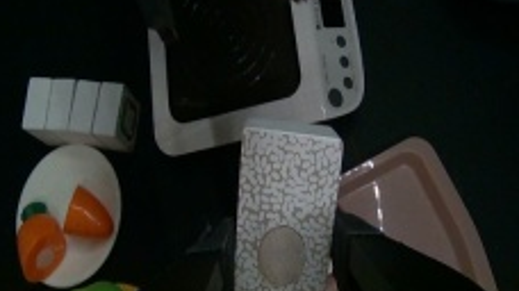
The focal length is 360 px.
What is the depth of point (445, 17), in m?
0.363
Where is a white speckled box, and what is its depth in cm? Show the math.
Pixel: (290, 171)
Endpoints: (238, 236), (329, 242)
Size in pixels = sqrt((329 - 238)**2 + (242 - 236)**2) = 91 px
True size ~ 3.3 cm
Distance = focal length * true size / size in pixels = 360 * 3.3 / 91 = 13.1 cm
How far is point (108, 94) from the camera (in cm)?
33.7
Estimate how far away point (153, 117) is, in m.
0.345
